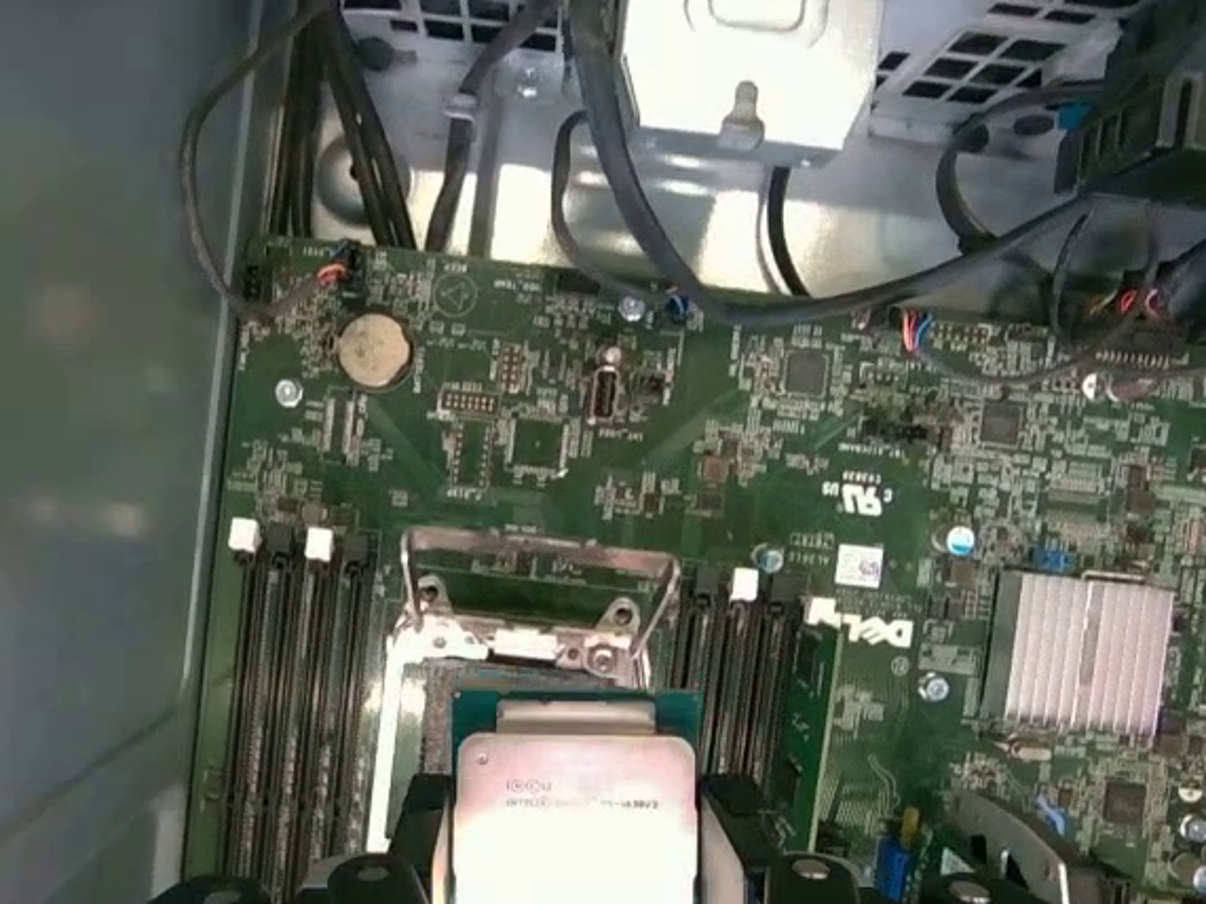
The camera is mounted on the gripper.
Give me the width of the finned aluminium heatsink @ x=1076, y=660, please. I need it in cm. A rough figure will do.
Measured across, the finned aluminium heatsink @ x=1076, y=660 comes to 5 cm.

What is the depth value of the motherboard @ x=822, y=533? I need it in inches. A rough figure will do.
The z-distance from the camera to the motherboard @ x=822, y=533 is 10 in.

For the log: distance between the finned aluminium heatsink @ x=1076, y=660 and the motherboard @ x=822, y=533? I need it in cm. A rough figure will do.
Between the finned aluminium heatsink @ x=1076, y=660 and the motherboard @ x=822, y=533, the distance is 8 cm.

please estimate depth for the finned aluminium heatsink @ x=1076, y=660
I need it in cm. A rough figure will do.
The distance from the camera to the finned aluminium heatsink @ x=1076, y=660 is 23 cm.

